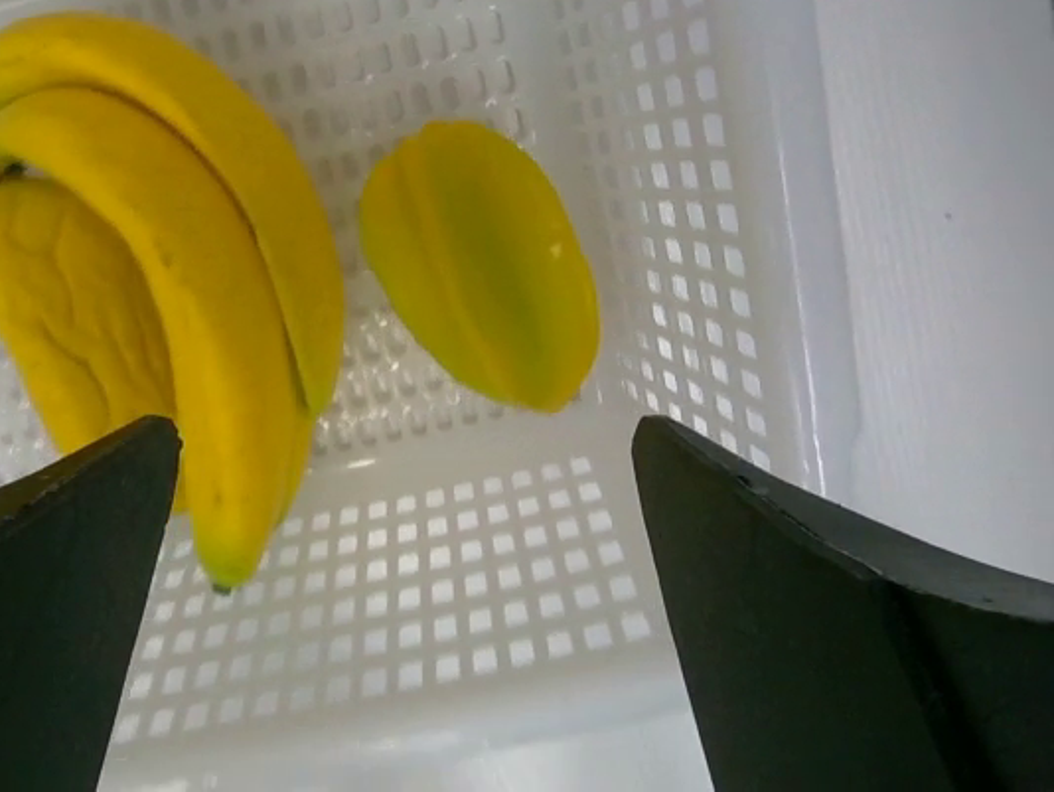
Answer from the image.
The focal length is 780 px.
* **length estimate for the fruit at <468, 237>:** 90 mm
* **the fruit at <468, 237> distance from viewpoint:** 213 mm
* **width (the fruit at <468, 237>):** 57 mm
